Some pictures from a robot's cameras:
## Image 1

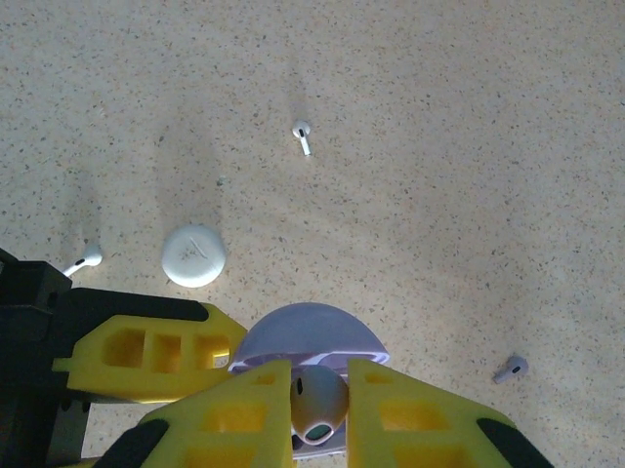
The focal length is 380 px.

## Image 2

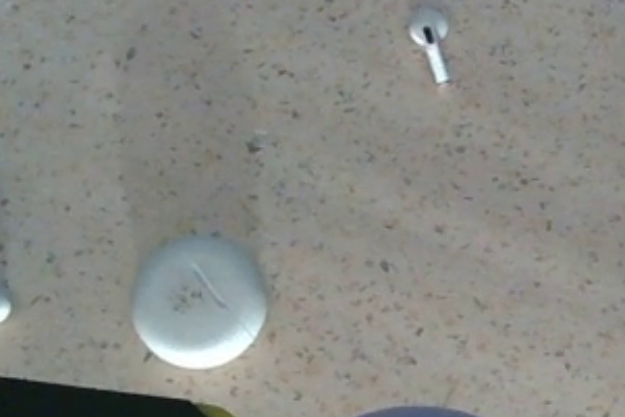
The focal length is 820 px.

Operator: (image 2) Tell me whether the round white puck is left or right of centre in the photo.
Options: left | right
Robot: left
